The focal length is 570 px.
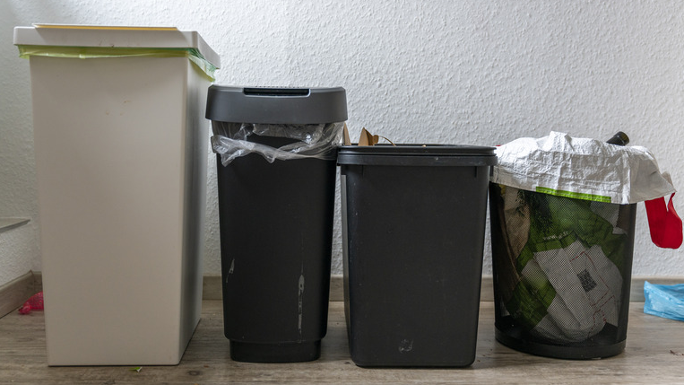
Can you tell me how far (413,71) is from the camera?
2132mm

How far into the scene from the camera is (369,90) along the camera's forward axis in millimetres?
2134

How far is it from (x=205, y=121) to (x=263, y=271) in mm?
558

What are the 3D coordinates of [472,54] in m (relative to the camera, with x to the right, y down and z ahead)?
(0.49, -0.52, 2.14)

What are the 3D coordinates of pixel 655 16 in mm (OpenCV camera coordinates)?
(1185, -663, 2158)

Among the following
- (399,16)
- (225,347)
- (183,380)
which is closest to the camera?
(183,380)

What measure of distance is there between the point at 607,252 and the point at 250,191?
39.4 inches

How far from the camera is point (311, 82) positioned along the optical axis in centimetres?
213

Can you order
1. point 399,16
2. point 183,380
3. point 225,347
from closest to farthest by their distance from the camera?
point 183,380, point 225,347, point 399,16

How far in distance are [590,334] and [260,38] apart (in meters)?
1.48

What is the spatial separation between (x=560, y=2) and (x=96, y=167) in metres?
1.72

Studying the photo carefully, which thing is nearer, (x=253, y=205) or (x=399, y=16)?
(x=253, y=205)

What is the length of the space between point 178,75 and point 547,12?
1.42 metres

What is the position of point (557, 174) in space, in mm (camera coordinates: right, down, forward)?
(589, -49, 1566)

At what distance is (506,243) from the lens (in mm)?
1683

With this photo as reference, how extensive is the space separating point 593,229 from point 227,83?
4.43 feet

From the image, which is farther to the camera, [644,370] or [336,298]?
[336,298]

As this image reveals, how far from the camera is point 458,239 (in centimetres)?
150

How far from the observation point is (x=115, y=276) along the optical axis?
149 centimetres

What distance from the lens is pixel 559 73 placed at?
7.09 feet

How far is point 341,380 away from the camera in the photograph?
1.46 metres

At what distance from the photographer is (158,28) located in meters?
1.41

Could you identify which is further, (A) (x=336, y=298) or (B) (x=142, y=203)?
(A) (x=336, y=298)
